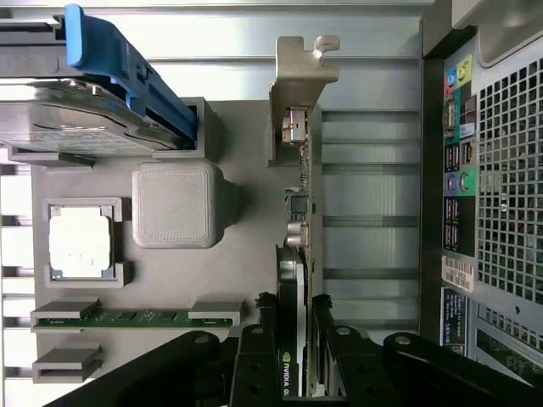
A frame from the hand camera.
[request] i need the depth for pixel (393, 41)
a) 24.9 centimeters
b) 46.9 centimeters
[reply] a)
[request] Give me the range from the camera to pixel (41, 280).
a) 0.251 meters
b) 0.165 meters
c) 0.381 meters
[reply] a)
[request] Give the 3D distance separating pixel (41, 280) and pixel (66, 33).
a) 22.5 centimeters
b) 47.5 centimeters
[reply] a)
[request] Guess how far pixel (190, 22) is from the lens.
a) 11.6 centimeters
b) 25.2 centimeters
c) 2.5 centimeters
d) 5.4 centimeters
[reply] b)
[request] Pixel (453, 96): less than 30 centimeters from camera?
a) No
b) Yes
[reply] b)
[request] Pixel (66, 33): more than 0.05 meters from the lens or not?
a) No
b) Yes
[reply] b)
